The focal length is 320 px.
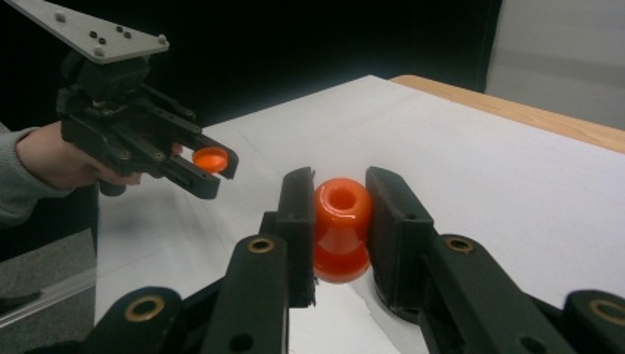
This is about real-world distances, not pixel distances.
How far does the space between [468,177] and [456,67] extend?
1.112 meters

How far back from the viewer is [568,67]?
4.298 ft

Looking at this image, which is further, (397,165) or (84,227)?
(84,227)

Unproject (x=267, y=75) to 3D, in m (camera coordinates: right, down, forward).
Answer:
(-0.122, -0.277, 0.883)

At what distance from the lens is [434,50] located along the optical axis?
3.913 ft

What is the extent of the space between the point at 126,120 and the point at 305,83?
29.73 inches

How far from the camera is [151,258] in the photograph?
29.0 centimetres

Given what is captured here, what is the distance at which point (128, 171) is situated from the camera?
229mm

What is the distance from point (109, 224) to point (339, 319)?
266 millimetres

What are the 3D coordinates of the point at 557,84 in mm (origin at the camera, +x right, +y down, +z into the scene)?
(1056, -394, 1364)

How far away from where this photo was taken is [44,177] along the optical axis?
27.0 centimetres

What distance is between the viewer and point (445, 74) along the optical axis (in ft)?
4.118

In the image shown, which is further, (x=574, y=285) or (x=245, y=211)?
(x=245, y=211)

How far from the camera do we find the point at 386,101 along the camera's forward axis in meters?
0.514

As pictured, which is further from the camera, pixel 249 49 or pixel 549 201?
pixel 249 49

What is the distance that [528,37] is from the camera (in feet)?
4.519

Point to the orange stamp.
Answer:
(339,227)

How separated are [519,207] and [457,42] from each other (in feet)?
3.779
